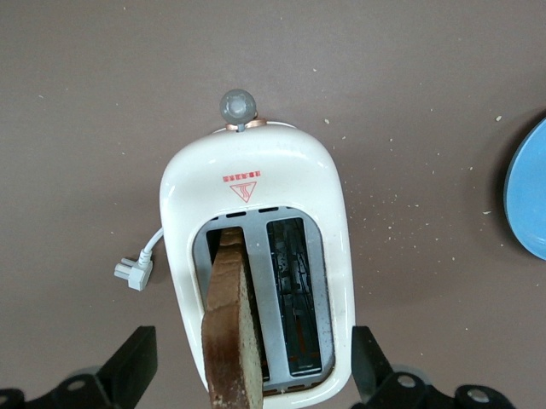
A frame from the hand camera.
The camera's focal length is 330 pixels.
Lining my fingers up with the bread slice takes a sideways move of 15 mm left.
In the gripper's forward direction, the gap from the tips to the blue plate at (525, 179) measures 226 mm.
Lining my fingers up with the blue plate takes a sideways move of 301 mm right.
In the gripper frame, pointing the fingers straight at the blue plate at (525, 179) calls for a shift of 301 mm right and 76 mm up.
